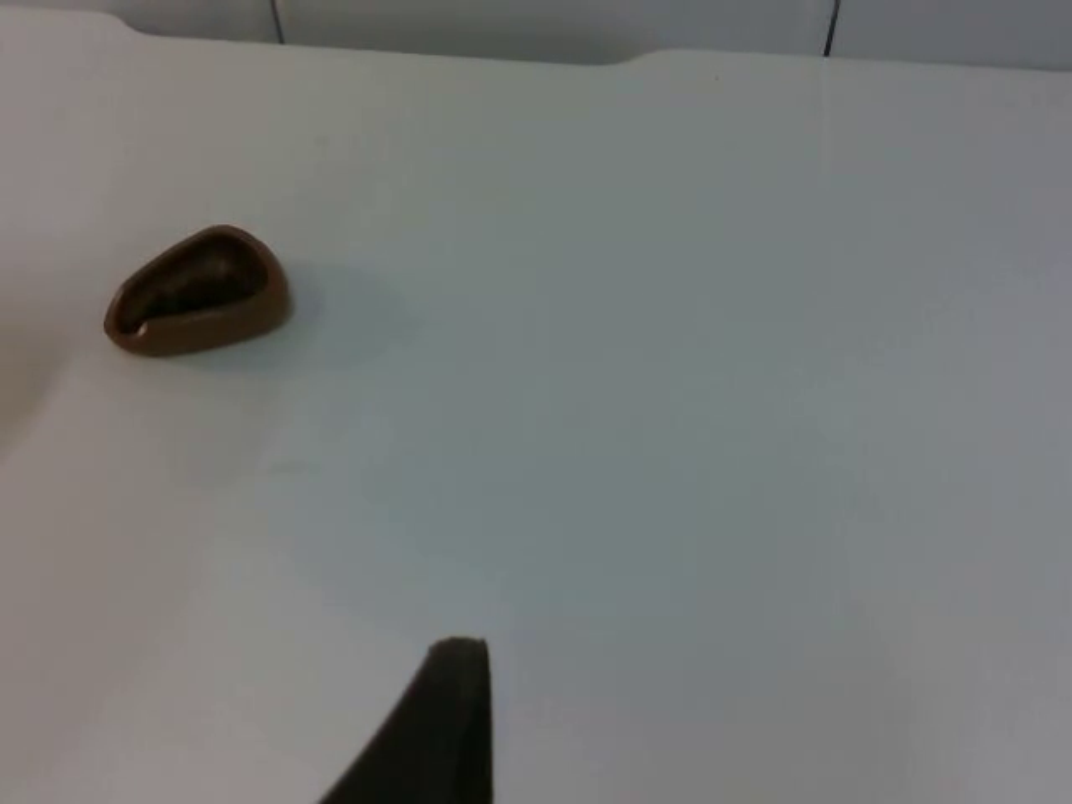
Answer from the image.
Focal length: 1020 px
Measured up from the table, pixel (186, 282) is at 0.027 metres.
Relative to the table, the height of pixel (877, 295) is 0.000 metres.
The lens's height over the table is 0.382 metres.
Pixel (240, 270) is 0.028 metres above the table.
